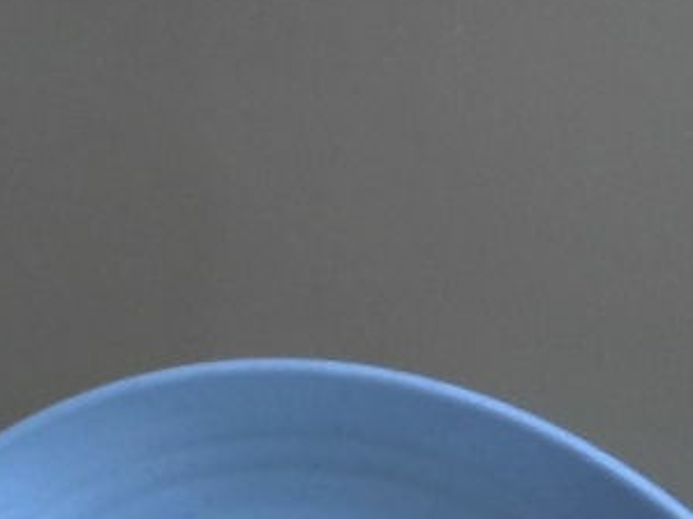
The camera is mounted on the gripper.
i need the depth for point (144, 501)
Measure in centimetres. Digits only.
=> 21
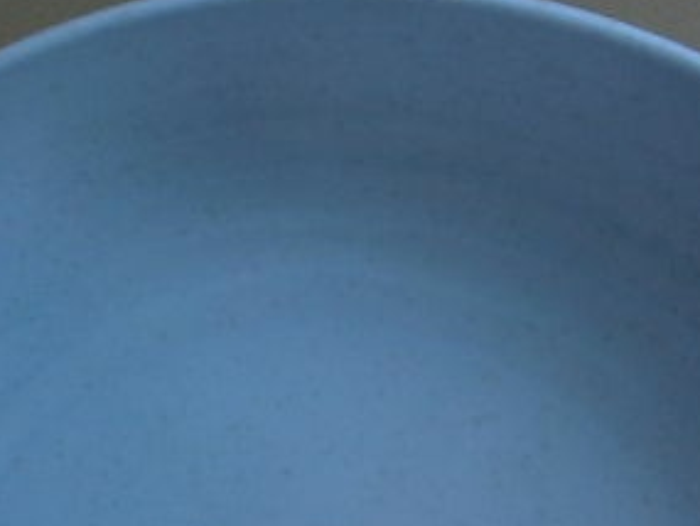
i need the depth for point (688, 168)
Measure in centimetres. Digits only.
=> 16
